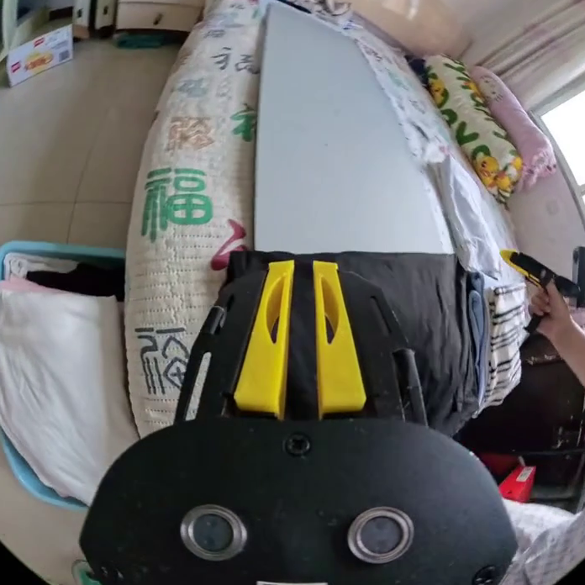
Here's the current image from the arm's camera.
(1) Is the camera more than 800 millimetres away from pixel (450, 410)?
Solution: No
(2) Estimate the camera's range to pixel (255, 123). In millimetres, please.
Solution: The camera is 383 millimetres from pixel (255, 123).
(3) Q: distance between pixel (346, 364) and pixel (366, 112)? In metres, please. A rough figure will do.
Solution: They're about 0.78 metres apart.
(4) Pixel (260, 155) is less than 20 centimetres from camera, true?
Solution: No
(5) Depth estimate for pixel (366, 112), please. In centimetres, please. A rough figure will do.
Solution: Somewhere near 56 centimetres.
